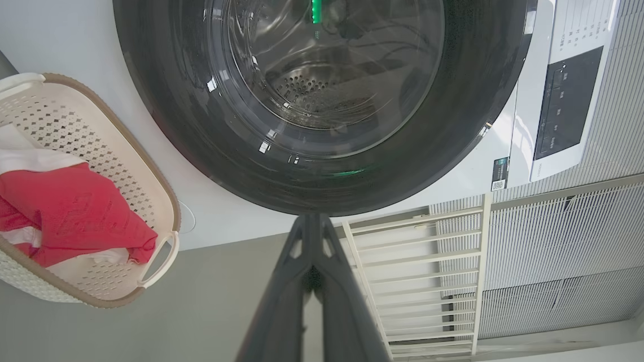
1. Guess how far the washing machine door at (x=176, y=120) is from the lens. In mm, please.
396 millimetres.
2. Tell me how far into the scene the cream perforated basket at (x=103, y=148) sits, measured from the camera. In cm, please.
45.2 centimetres.
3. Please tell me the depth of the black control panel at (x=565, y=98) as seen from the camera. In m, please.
0.392 metres.
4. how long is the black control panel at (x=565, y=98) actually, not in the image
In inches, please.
6.0 inches.
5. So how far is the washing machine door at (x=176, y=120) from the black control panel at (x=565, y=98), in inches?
22.5 inches.
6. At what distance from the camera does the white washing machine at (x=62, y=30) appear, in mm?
366 millimetres.
